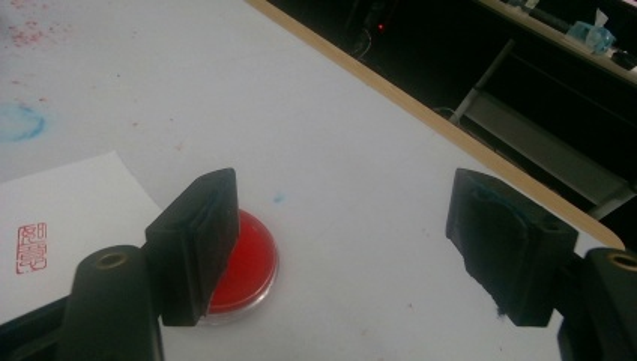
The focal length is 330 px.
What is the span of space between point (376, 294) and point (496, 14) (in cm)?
139.9

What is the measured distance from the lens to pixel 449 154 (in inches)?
16.14

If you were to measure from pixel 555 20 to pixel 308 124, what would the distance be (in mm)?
1182

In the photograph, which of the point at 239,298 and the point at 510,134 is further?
the point at 510,134

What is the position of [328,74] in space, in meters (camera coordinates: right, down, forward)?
(0.016, -0.150, 0.458)

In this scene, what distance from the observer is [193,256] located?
0.228ft

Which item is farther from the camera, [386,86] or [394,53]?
[394,53]

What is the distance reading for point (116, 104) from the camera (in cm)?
28.7

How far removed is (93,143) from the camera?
0.250 m

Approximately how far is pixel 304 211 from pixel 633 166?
1611 millimetres

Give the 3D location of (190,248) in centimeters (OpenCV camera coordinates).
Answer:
(-2.7, 1.4, 6.9)

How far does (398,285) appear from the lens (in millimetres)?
249

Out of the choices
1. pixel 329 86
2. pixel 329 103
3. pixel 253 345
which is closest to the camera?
pixel 253 345

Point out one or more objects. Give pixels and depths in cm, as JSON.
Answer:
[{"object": "red dish", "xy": [241, 263], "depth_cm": 20.4}]

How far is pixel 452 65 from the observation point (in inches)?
62.68

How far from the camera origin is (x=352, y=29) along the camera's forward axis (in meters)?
1.816

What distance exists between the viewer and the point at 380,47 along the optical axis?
1.855 meters

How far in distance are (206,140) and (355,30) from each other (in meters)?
1.764
